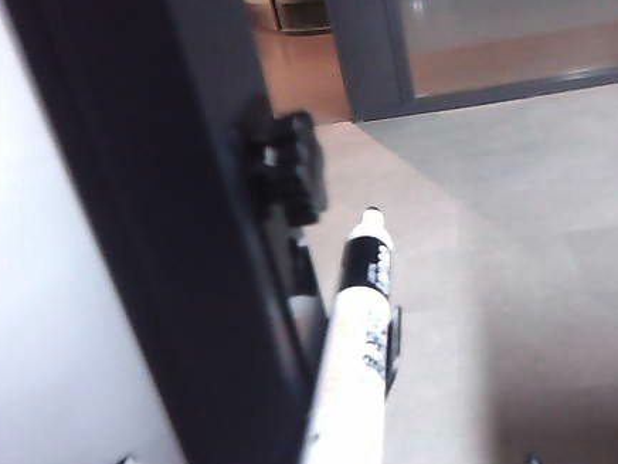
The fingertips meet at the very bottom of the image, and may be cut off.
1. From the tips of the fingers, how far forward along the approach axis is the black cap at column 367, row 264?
About 7.4 cm, forward only.
